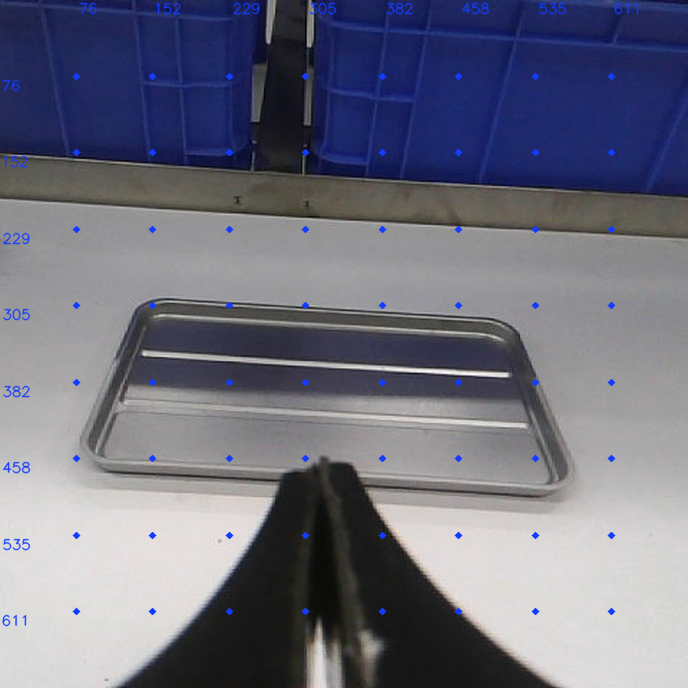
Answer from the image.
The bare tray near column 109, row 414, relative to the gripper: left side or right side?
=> left
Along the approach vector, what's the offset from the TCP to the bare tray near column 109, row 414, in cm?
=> 22.6
